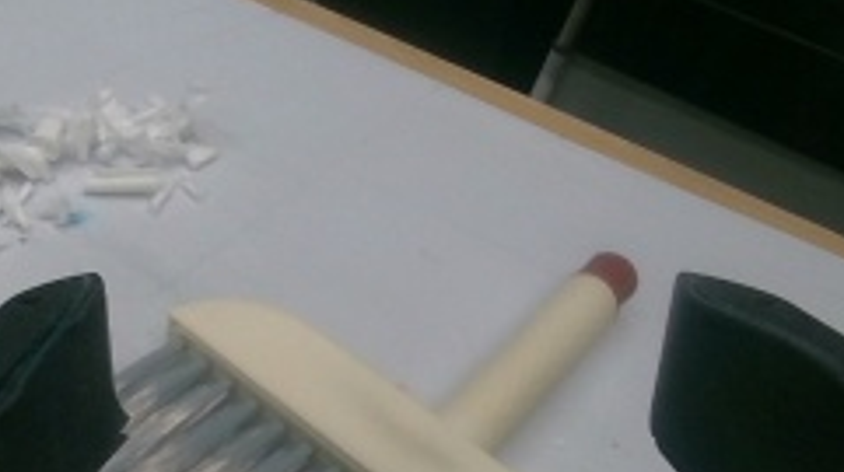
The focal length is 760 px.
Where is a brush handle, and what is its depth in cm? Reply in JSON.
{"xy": [481, 414], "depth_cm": 24.2}
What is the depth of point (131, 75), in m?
0.372
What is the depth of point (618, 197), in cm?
40.2
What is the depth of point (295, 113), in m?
0.383
